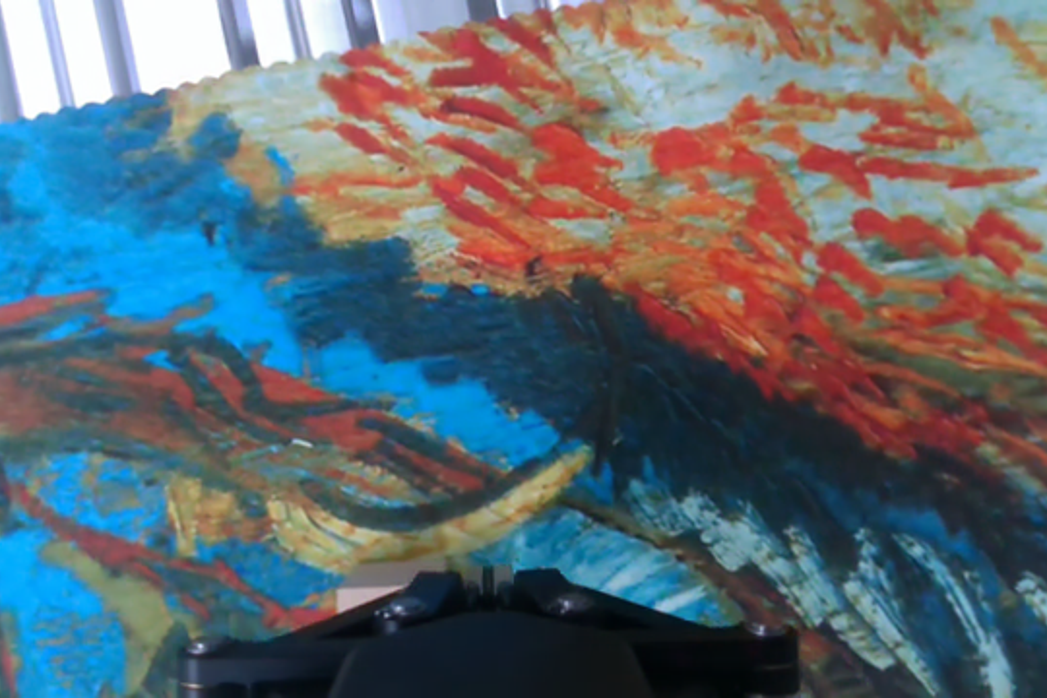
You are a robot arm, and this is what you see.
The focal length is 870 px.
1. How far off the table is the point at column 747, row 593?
~0.000 meters
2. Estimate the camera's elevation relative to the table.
~0.281 meters
